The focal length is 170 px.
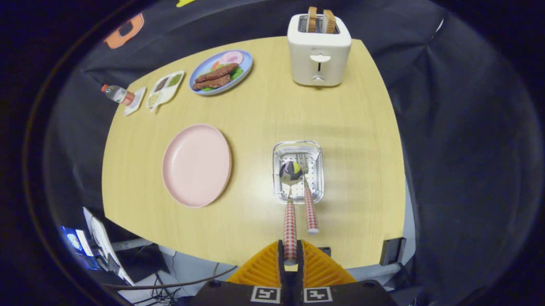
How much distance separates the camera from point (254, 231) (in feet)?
1.077

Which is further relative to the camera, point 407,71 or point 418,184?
point 418,184

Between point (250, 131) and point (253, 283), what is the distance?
358 mm

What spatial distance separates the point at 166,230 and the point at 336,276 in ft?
1.658

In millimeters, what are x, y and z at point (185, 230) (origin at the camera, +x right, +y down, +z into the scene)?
(-247, 225, 362)

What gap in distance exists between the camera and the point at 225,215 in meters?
0.352

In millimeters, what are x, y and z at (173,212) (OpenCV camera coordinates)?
(-285, 177, 380)

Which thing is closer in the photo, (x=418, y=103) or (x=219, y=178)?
(x=219, y=178)

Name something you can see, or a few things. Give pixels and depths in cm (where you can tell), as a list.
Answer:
- small divided dish (165, 88)
- wooden table (355, 135): 33.7 cm
- spoon (289, 197)
- bottle (118, 94)
- white toaster (319, 51): 25.3 cm
- pink plate (197, 164): 39.0 cm

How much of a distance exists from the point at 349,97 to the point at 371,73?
140 mm

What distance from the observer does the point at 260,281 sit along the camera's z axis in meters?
0.068

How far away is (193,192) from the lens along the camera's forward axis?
0.372m

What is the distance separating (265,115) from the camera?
1.293 ft

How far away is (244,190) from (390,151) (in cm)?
34.4

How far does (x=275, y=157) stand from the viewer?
0.281m

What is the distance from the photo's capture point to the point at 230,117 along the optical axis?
0.413 metres

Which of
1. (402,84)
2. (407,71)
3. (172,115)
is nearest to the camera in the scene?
(172,115)

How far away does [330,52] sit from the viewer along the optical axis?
250 millimetres
